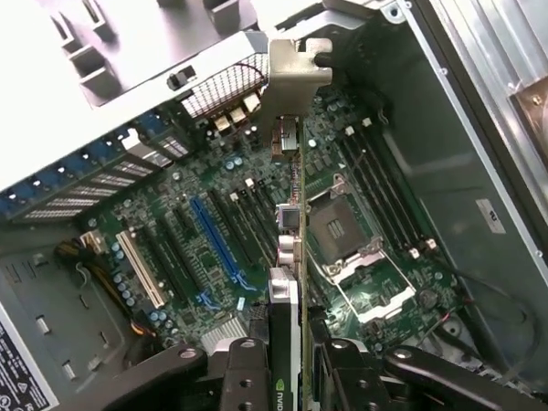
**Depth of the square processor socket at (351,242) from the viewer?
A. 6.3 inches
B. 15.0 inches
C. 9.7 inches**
B

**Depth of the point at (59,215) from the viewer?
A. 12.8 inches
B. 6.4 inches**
A

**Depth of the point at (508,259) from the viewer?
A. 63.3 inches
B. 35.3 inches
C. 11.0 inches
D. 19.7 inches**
C

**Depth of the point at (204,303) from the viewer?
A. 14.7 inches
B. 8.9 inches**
A

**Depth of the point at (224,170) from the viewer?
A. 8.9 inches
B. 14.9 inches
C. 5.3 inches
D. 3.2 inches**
B

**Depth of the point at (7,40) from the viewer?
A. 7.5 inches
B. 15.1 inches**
B

